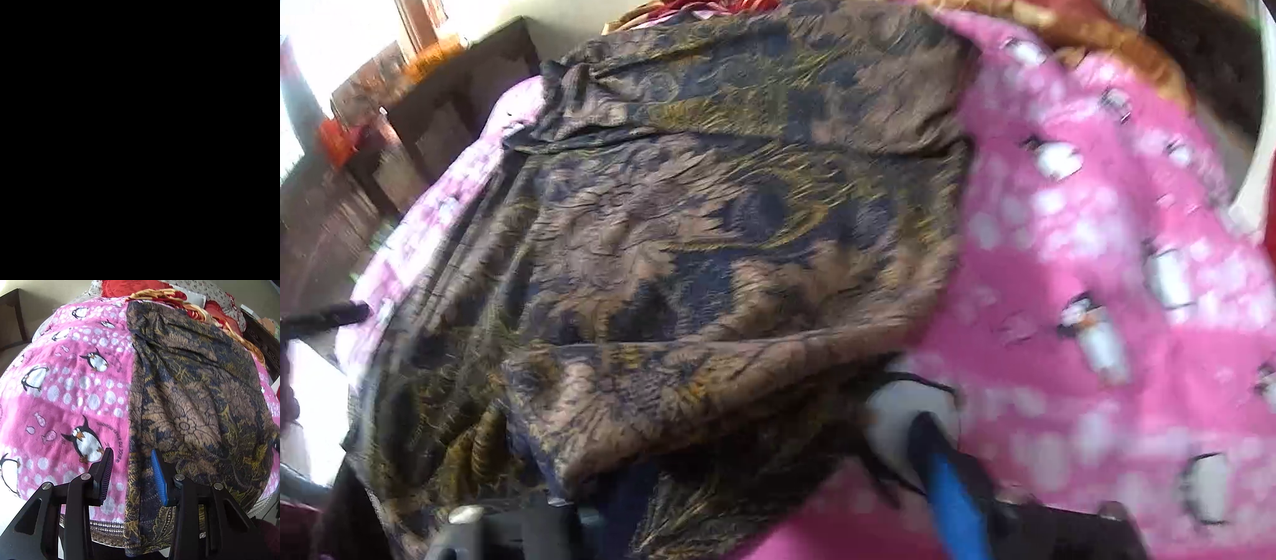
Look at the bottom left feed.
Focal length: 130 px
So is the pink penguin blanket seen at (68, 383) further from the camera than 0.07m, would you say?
yes
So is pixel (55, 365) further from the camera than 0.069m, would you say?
yes
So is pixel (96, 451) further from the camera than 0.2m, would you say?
no
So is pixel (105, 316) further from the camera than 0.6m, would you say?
no
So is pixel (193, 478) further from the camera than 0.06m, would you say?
yes
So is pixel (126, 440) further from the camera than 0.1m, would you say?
yes
